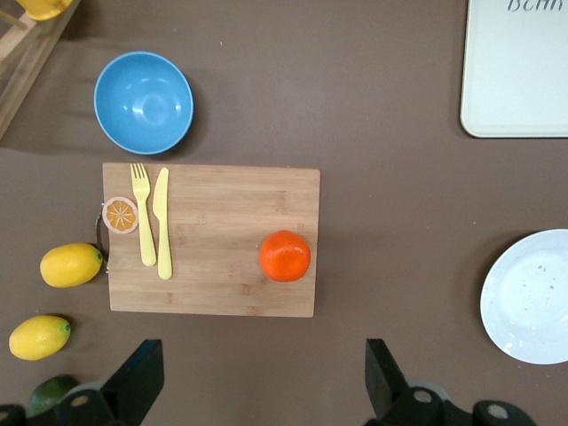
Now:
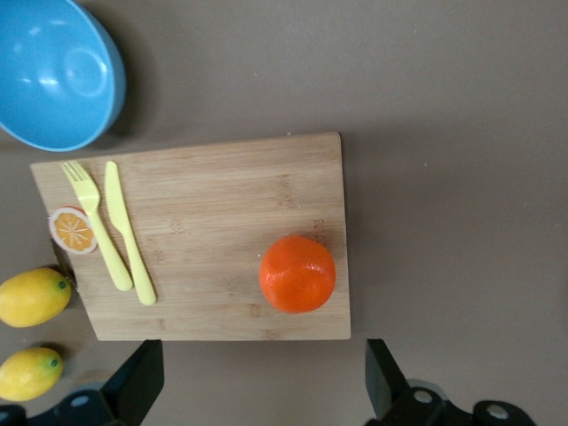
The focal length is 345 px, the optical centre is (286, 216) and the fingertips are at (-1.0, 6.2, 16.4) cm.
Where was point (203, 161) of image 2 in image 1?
[230, 176]
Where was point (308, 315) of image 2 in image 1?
[284, 296]
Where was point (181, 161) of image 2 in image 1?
[215, 173]
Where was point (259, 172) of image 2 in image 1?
[266, 187]
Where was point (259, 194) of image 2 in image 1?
[264, 202]
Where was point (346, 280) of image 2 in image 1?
[314, 270]
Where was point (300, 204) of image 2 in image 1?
[290, 212]
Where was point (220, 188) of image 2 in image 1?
[238, 195]
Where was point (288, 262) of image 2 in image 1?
[282, 243]
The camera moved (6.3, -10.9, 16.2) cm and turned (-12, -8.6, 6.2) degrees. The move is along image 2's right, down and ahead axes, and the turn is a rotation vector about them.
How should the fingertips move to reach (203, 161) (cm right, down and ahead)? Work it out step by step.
Match in image 1: (230, 176)
Lens distortion: small
Corrected for the turn = (230, 176) rotated by (12, 8.6, -6.2) degrees = (273, 105)
Shift in x = 273 - 203 = 70 px
Pixels from centre = 273 - 286 = -13 px
Depth = (focal length * move right - pixels from centre * move ahead) / shift = (345 * 6.3 - (-13) * 16.2) / 70 = (2173.5 - (-210.6)) / 70 = 2384.1 / 70 = 34.1 cm
Right of the camera = (x - centre x) * depth / focal length = (203 - 286) * 34.1 / 345 = -8.2 cm
Down from the camera = (y - centre y) * depth / focal length = (161 - 216) * 34.1 / 345 = -5.4 cm
Offset = (right, down, depth) - fingertips = (-8.2, -5.4, 34.1) - (-1.0, 6.2, 16.4) = (-7.2, -11.6, 17.7) cm
Is that point where the fingertips would close? no
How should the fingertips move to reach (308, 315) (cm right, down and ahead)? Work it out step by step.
Match in image 1: (284, 296)
Lens distortion: small
Corrected for the turn = (284, 296) rotated by (12, 8.6, -6.2) degrees = (340, 220)
Shift in y = 220 - 315 = -95 px
Pixels from centre = 220 - 216 = 4 px
Depth = (focal length * move down - pixels from centre * move ahead) / shift = (345 * (-10.9) - 4 * 16.2) / (-95) = (-3760.5 - 64.8) / (-95) = -3825.3 / (-95) = 40.3 cm
Right of the camera = (x - centre x) * depth / focal length = (308 - 286) * 40.3 / 345 = 2.6 cm
Down from the camera = (y - centre y) * depth / focal length = (315 - 216) * 40.3 / 345 = 11.6 cm
Offset = (right, down, depth) - fingertips = (2.6, 11.6, 40.3) - (-1.0, 6.2, 16.4) = (3.6, 5.4, 23.9) cm
Is that point where the fingertips would close? no
